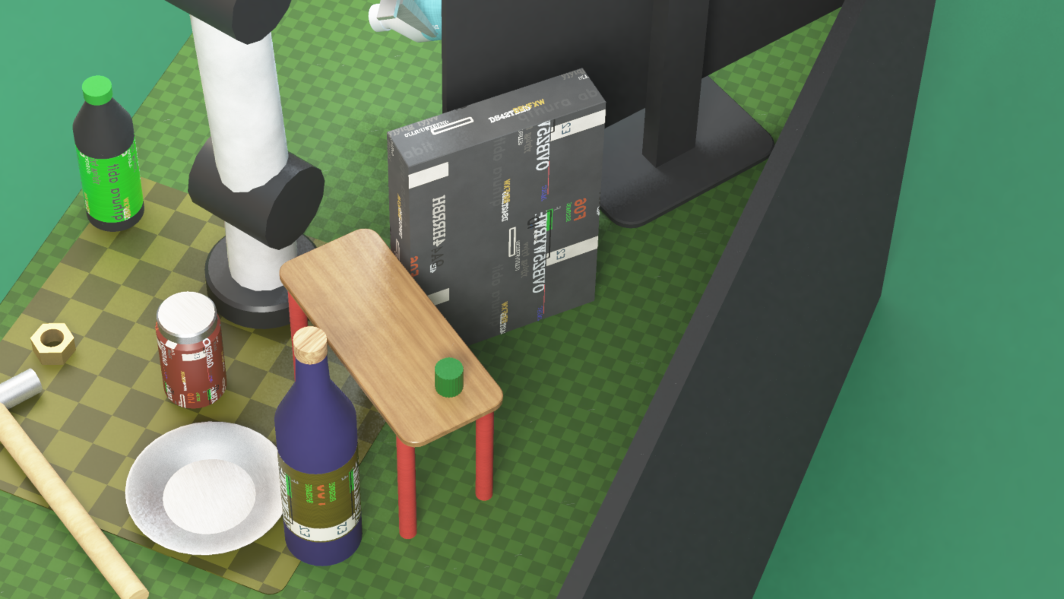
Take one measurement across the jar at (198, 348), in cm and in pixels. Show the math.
Actual size ≈ 6.4 cm
Endpoints: (159, 353), (223, 346)
Apparent size = √((223 - 159)² + (353 - 346)²) = 64 px
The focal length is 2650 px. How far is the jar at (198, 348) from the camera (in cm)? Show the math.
Depth = focal length · actual size / apparent size = 2650 · 6.4 / 64 = 265.0 cm
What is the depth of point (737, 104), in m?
2.975
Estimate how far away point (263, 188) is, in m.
2.625
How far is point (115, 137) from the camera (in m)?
2.744
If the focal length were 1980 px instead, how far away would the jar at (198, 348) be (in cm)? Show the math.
Depth = focal length · actual size / apparent size = 1980 · 6.4 / 64 = 198.0 cm
